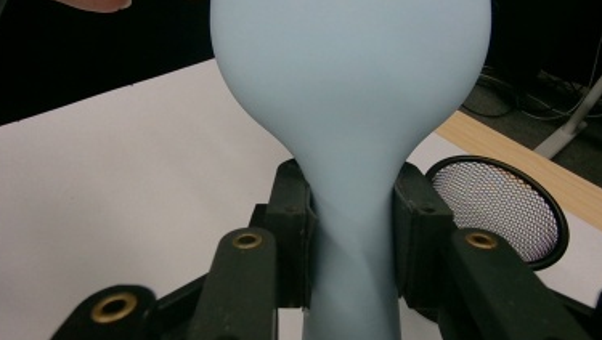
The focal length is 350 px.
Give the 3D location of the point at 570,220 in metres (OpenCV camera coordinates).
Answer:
(0.264, 0.050, 0.329)

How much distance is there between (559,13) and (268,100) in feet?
5.223

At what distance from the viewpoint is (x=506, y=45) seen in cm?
147.4

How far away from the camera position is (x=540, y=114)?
5.025 ft

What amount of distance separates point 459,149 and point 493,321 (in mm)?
386

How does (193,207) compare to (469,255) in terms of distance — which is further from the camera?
(193,207)

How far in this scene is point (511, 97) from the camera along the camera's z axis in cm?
160.6

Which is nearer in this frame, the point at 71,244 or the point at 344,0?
the point at 344,0

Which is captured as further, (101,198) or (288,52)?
(101,198)

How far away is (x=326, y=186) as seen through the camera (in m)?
0.081

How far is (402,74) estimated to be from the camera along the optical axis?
73mm

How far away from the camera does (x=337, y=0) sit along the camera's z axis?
0.069 m

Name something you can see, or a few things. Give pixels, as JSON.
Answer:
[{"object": "mesh cup", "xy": [496, 214]}]

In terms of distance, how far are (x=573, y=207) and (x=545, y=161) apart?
0.073 meters

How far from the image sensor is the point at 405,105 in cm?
7.5

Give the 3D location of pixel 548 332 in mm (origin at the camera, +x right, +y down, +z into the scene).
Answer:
(34, 22, 46)

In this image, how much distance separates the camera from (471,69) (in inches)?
3.00
